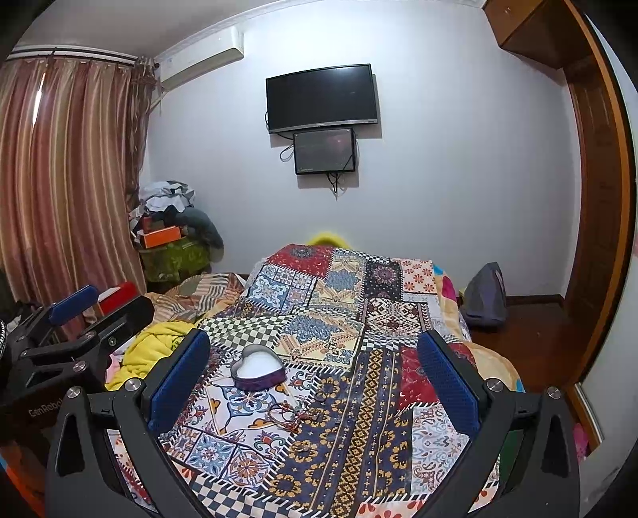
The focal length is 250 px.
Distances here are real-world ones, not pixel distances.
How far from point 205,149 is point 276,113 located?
68.5 centimetres

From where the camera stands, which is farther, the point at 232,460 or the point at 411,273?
the point at 411,273

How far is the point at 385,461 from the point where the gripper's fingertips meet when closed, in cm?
27.1

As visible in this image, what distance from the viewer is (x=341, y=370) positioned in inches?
16.59

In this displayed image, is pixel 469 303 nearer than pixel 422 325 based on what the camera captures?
No

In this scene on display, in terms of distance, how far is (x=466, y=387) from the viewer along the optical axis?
66mm

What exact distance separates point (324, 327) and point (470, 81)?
1.811 meters

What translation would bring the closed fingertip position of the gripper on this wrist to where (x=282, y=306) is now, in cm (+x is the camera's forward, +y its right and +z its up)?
(67.1, -9.3, -10.4)

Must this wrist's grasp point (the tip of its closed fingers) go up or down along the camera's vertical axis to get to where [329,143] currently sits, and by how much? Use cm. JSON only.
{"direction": "up", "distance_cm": 78.8}

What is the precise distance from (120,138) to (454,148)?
2599mm

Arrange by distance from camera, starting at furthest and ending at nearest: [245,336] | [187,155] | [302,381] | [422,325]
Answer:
[187,155]
[422,325]
[245,336]
[302,381]

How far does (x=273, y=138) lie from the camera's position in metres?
1.560

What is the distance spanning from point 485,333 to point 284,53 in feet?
7.851

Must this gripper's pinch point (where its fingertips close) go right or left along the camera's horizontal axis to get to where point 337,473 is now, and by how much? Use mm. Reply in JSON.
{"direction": "right", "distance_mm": 33}

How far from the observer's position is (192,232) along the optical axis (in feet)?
5.628

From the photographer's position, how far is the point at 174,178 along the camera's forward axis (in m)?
1.861

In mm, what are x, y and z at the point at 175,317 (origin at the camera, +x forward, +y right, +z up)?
(924, -581, -231)

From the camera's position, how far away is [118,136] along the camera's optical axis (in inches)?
55.71

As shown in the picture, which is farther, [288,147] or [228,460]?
[288,147]

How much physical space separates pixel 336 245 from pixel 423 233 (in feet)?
2.000

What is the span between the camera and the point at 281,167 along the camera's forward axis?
162.1 cm

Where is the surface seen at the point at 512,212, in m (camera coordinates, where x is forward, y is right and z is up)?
(1.274, 1.412, 0.355)

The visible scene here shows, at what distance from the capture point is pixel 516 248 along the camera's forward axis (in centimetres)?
134.0

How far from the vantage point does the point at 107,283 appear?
1.453m

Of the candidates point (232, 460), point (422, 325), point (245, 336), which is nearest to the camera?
point (232, 460)

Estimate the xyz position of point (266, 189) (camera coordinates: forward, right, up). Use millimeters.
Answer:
(1703, -323, 533)

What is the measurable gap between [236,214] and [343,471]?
1833 mm
